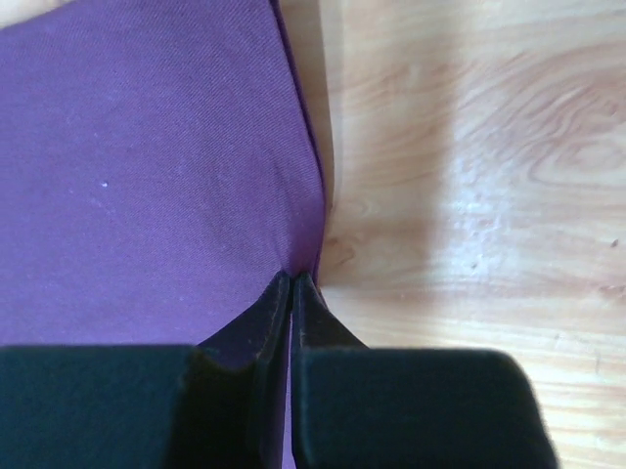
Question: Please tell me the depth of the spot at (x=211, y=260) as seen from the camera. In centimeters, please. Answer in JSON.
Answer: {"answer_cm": 15.8}

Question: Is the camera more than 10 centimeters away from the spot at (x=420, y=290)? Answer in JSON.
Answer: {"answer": true}

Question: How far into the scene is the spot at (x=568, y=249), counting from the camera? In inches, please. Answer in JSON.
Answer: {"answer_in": 4.7}

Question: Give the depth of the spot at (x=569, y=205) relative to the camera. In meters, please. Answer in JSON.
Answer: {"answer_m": 0.114}

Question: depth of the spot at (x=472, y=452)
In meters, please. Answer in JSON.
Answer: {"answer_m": 0.028}

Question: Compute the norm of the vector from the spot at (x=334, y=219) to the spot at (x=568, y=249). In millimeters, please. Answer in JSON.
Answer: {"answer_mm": 76}

